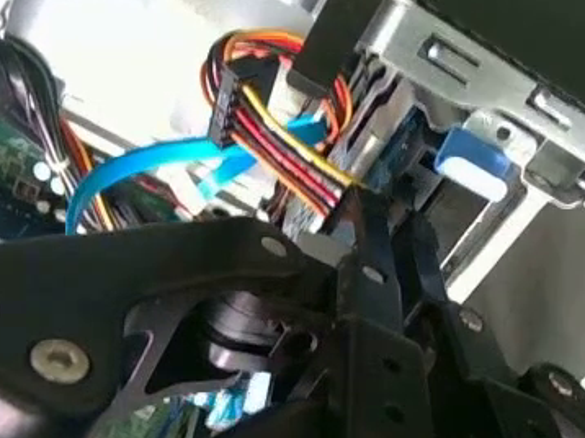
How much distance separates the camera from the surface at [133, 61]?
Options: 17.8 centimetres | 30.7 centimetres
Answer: 30.7 centimetres
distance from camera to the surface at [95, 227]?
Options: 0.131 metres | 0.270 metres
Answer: 0.270 metres
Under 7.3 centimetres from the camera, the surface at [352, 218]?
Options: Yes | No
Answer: No
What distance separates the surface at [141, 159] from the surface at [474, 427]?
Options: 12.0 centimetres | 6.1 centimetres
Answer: 12.0 centimetres
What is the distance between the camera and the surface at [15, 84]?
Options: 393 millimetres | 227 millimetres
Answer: 227 millimetres
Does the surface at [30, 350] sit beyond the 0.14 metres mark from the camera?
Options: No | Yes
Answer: No
